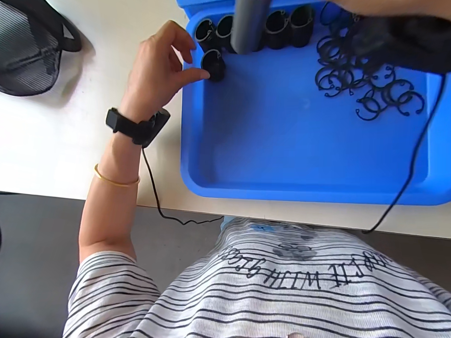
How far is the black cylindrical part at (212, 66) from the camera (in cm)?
32.7
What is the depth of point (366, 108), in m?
0.300
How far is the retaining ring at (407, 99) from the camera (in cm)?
29.8
